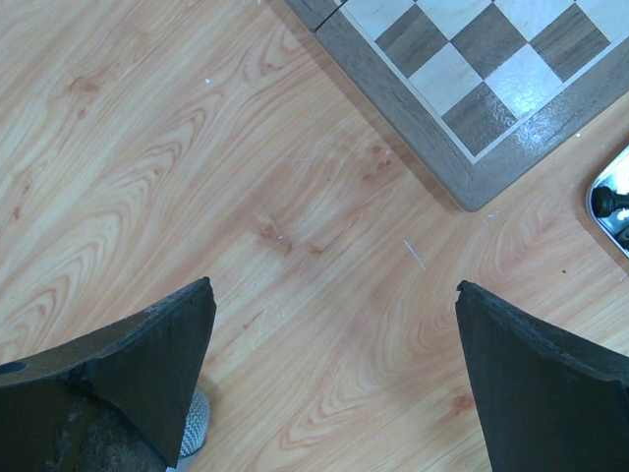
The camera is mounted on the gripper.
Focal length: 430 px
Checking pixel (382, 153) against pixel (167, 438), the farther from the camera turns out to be pixel (382, 153).
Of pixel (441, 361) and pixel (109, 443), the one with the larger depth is pixel (441, 361).
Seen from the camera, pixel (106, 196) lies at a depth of 32.4cm.
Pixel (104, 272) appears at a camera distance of 33.0cm.
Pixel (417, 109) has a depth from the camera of 24.4cm.
